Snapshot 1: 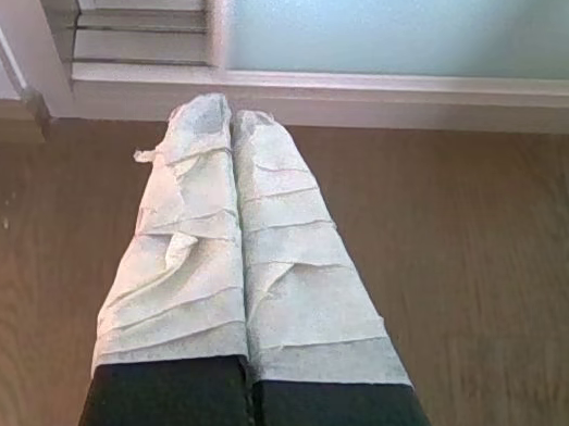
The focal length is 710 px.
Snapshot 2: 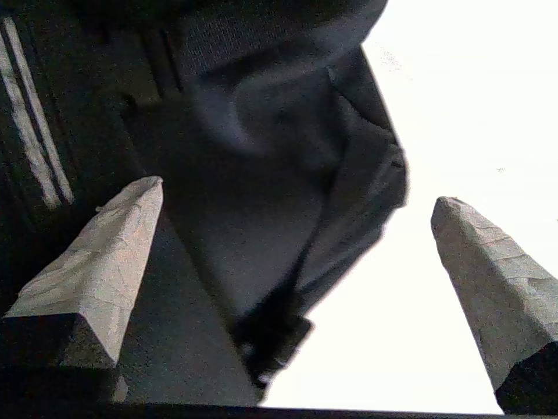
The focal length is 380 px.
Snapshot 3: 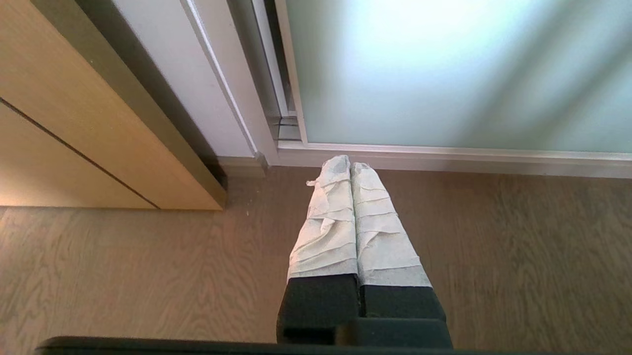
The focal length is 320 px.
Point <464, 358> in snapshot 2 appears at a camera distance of 19.7 in.
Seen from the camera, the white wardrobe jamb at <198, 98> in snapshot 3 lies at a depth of 22.2 in.
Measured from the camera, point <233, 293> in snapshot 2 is 6.7 in away.
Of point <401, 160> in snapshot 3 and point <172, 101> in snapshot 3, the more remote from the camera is point <401, 160> in snapshot 3.
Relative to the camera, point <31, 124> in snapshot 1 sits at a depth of 28.4 in.
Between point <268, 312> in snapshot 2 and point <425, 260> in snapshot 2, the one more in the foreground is point <268, 312> in snapshot 2.
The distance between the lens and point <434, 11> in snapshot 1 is 25.9 in.
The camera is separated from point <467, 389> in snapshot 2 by 19.6 in.
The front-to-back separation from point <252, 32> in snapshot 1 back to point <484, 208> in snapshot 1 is 4.6 in.
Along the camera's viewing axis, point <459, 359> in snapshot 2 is 19.2 in out.
